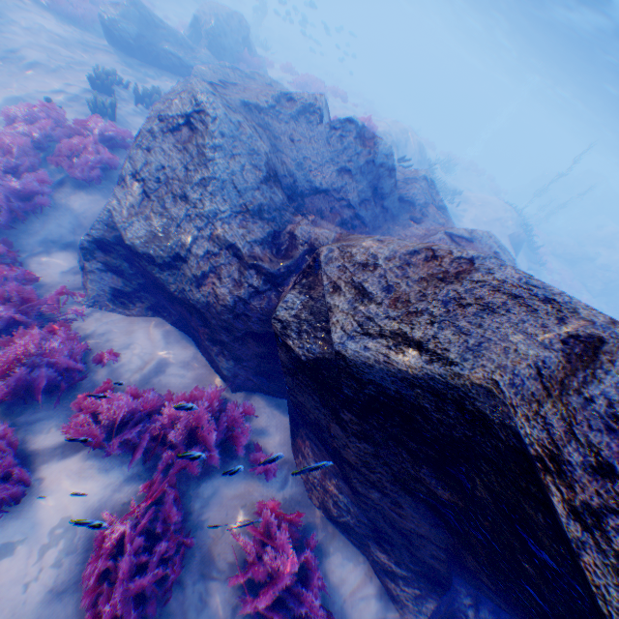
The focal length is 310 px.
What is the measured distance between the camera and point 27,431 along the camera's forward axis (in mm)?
3984

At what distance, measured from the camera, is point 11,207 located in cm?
619

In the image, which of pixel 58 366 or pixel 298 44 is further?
pixel 298 44

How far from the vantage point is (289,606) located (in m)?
3.40

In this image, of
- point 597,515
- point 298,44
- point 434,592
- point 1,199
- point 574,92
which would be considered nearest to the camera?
point 597,515

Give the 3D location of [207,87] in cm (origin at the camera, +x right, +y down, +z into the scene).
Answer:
(-194, -422, 588)

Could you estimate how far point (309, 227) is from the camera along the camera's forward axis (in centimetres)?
511

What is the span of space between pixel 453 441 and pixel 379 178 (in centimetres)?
733

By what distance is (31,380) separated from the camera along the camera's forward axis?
165 inches

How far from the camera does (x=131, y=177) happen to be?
19.2 ft

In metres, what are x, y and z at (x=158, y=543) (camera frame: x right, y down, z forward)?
(-1.61, 2.49, 3.30)

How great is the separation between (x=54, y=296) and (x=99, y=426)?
10.3 feet

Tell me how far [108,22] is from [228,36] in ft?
20.3

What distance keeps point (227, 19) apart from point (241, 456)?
71.4 feet

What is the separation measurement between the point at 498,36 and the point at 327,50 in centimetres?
3218

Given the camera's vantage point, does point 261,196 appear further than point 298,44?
No

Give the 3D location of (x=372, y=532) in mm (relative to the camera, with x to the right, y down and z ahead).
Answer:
(834, 2935, 4074)

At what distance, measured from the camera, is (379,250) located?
3.28 m

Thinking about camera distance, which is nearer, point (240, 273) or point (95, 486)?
point (95, 486)

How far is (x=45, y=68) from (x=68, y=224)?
25.7ft

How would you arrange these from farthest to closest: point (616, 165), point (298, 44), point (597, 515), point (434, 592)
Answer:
point (616, 165) > point (298, 44) > point (434, 592) > point (597, 515)

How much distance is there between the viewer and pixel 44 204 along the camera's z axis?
21.3 feet

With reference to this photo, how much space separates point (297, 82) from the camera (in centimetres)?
1959
